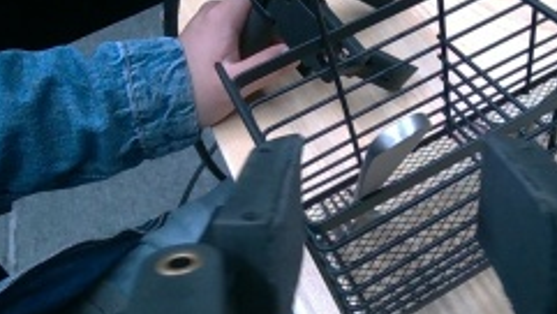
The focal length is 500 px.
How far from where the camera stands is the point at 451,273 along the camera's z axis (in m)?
0.224

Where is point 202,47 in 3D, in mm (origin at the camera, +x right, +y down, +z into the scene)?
(-51, -76, 354)

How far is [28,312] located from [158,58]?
179mm

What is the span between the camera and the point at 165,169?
129.6cm

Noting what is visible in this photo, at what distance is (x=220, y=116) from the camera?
373 millimetres

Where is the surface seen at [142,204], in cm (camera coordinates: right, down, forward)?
(-31.5, 11.1, 124.7)

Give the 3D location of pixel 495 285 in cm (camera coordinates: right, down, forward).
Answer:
(11.1, 6.6, 24.6)

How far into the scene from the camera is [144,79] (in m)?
0.349

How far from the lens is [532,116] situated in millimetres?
152

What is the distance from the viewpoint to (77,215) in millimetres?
1284

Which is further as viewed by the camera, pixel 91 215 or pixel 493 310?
pixel 91 215

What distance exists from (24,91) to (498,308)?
308 mm

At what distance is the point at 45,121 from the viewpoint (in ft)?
1.140

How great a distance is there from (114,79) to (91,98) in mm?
19

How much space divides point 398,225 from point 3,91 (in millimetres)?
256

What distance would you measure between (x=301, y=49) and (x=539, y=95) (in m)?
0.180

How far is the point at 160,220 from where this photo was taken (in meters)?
0.471

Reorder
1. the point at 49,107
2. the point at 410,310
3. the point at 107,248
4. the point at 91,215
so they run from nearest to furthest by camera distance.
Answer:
the point at 410,310 < the point at 49,107 < the point at 107,248 < the point at 91,215

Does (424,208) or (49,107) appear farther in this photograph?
(49,107)

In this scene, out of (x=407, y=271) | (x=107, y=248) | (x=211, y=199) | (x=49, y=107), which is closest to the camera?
(x=407, y=271)

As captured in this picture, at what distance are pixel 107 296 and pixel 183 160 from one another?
37.18 inches

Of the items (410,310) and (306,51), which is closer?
(306,51)

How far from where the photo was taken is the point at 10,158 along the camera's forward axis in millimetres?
349
